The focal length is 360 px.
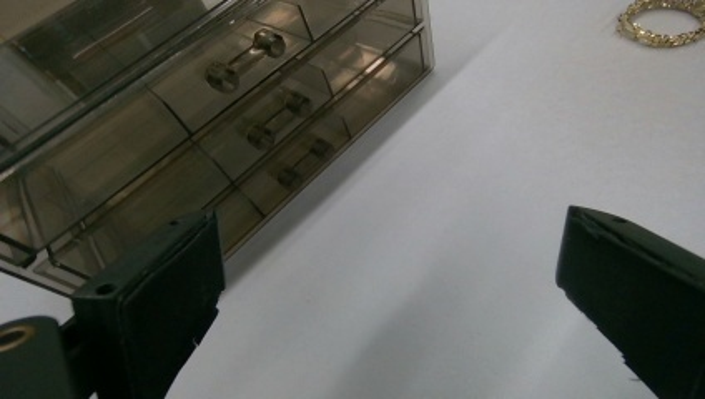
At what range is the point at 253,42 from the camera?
15.5 cm

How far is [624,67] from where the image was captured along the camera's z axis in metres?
0.210

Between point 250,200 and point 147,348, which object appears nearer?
point 147,348

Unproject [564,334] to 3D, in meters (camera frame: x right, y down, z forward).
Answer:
(0.084, 0.054, 0.142)

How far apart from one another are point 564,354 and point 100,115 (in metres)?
0.196

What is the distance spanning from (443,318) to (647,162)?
126mm

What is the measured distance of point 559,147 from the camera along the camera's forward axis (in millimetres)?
191

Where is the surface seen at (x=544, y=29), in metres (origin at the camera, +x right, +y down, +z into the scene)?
(0.132, -0.118, 0.248)

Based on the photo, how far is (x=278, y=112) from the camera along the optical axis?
180 mm

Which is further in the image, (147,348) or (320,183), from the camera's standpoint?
(320,183)

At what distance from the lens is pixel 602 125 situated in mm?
192

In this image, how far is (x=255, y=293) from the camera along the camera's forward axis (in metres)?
0.188

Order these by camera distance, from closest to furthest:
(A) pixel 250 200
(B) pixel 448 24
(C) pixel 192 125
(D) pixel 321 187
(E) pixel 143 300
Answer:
1. (E) pixel 143 300
2. (C) pixel 192 125
3. (A) pixel 250 200
4. (D) pixel 321 187
5. (B) pixel 448 24

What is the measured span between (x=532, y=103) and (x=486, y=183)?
2.54 inches

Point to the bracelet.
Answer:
[662,22]

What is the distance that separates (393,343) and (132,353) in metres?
0.119

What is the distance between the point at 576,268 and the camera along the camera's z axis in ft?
0.264

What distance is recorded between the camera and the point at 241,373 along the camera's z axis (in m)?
0.167
